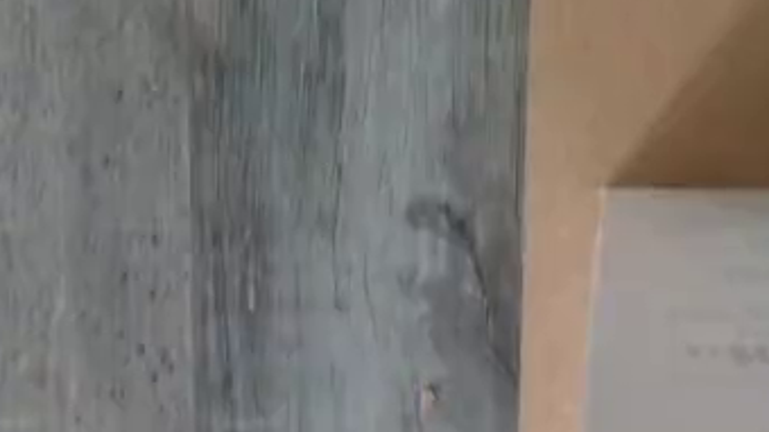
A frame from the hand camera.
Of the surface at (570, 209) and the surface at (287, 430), the surface at (287, 430) is lower.
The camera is 356mm above the table.
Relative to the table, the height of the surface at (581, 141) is 71mm.
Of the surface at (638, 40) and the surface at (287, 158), the surface at (287, 158) is lower.
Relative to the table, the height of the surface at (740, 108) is 73mm.
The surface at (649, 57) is 72mm above the table.
